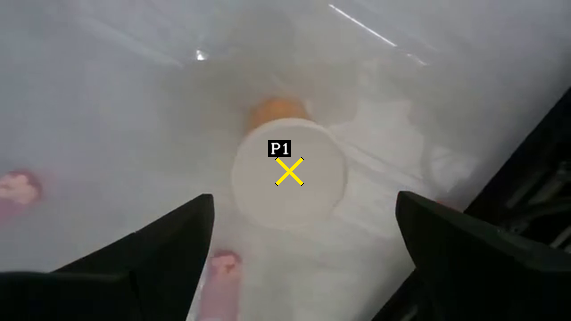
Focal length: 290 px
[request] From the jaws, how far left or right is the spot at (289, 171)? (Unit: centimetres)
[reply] 0.9 to the left
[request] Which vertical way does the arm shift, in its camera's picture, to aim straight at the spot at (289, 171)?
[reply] up
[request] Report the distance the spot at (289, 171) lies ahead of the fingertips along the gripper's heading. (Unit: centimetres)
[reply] 0.6
